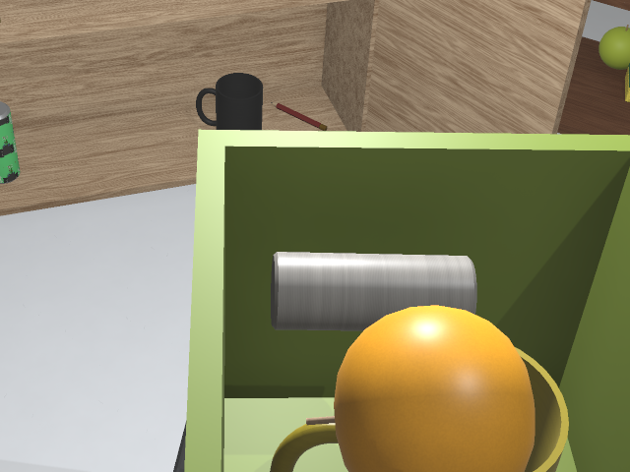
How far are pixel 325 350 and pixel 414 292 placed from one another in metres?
0.113

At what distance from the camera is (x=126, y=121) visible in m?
1.941

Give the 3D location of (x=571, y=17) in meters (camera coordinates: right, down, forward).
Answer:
(0.337, -0.288, 1.445)

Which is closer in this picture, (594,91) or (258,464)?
(258,464)

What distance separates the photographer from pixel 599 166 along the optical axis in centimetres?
48.2

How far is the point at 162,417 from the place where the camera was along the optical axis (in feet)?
4.861

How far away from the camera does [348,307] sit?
45.1 cm

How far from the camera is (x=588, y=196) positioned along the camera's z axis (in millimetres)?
493

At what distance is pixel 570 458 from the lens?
559 millimetres

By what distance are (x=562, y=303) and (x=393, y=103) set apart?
50.49 inches

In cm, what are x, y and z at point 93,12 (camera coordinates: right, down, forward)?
(-32.5, -32.7, 160.7)

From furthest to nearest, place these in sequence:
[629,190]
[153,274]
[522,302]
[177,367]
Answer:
[153,274], [177,367], [522,302], [629,190]

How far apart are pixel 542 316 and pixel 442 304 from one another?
0.110 m

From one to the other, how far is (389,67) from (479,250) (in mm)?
1285

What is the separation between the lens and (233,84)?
188.3 centimetres

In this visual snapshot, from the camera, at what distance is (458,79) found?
1.658 metres
